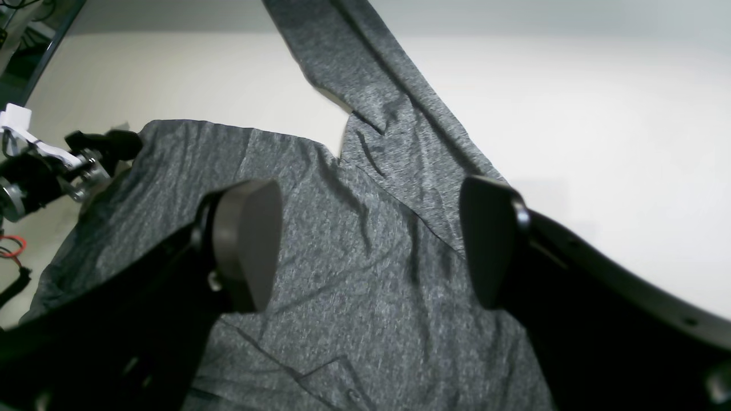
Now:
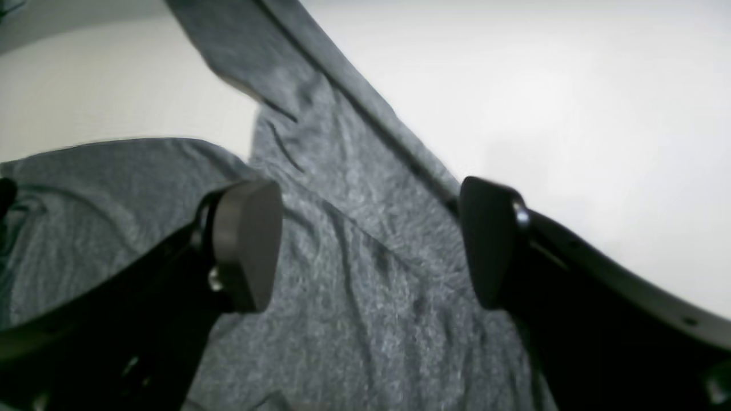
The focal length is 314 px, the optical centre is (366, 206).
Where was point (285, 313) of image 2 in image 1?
[356, 291]
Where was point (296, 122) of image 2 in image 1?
[381, 134]
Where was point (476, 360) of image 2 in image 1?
[521, 349]
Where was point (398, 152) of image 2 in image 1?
[468, 168]
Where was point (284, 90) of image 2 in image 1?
[373, 106]
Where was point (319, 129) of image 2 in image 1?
[401, 142]
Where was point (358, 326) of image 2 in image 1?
[420, 310]
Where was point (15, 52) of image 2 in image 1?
[138, 46]
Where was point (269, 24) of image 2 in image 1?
[364, 50]
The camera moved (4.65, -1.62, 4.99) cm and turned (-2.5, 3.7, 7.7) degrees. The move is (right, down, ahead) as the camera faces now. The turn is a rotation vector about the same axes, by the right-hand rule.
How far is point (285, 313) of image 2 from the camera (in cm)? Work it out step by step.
In image 1: (356, 291)
Lens distortion: small
Without the rotation = (356, 291) rotated by (2.5, -3.7, -7.7) degrees = (346, 279)
Shift in x = 346 - 285 = 61 px
Pixels from centre = 346 - 366 = -20 px
Depth = (focal length · move right - pixels from centre · move ahead) / shift = (314 · 4.65 - (-20) · 4.99) / 61 = (1460.1 - (-99.8)) / 61 = 1559.9 / 61 = 25.6 cm
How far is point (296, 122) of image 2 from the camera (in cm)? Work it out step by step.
In image 1: (381, 134)
Lens distortion: small
Without the rotation = (381, 134) rotated by (2.5, -3.7, -7.7) degrees = (350, 119)
Shift in x = 350 - 296 = 54 px
Pixels from centre = 350 - 366 = -16 px
Depth = (focal length · move right - pixels from centre · move ahead) / shift = (314 · 4.65 - (-16) · 4.99) / 54 = (1460.1 - (-79.84)) / 54 = 1539.94 / 54 = 28.5 cm
